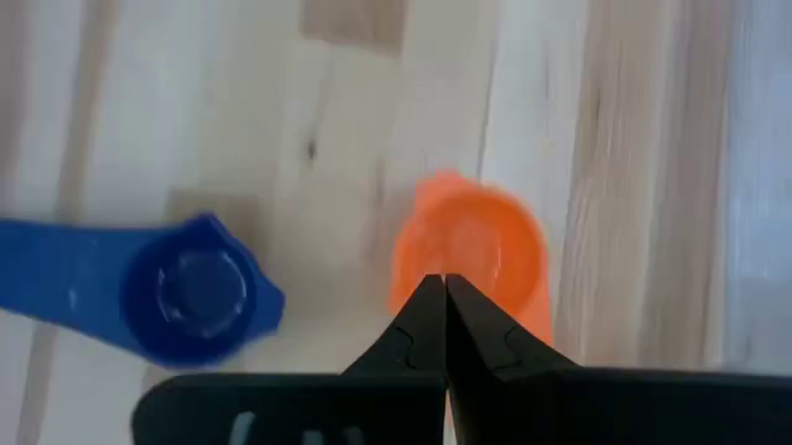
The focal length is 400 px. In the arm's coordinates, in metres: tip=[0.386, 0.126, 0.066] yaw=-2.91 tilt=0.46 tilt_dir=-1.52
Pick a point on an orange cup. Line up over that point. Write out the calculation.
Orange cup: pixel (470, 257)
Spot straight below the gripper: (410, 280)
Offset right in the image ≈ 0.027 m
Offset up in the image ≈ 0.009 m
Image right, in the arm's axes = (cos(yaw), sin(yaw)) = (cos(-2.91), sin(-2.91)) = (-0.973, -0.230)
Image up, in the arm's axes = (-sin(yaw), cos(yaw)) = (0.230, -0.973)
Move = offset right × image right + offset up × image up = 0.027 × (-0.973, -0.230) + 0.009 × (0.230, -0.973) = (-0.024, -0.015) m
New position = tip + move = (0.386, 0.126) + (-0.024, -0.015) = (0.362, 0.111) m
Distance to move = √((-0.024)² + (-0.015)²) = 0.028 m
Lined up to begin with (within 0.02 m)? 0.028 ≥ 0.02, so no
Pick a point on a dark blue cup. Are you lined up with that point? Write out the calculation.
Dark blue cup: pixel (186, 294)
Spot straight below the gripper: (410, 280)
Offset right in the image ≈ -0.092 m
Offset up in the image ≈ -0.006 m
Image right, in the arm's axes = (cos(yaw), sin(yaw)) = (cos(-2.91), sin(-2.91)) = (-0.973, -0.230)
Image up, in the arm's axes = (-sin(yaw), cos(yaw)) = (0.230, -0.973)
Move = offset right × image right + offset up × image up = -0.092 × (-0.973, -0.230) + (-0.006) × (0.230, -0.973) = (0.088, 0.027) m
New position = tip + move = (0.386, 0.126) + (0.088, 0.027) = (0.474, 0.153) m
Distance to move = √(0.088² + 0.027²) = 0.092 m
Lined up (within 0.02 m)? 0.092 ≥ 0.02, so no
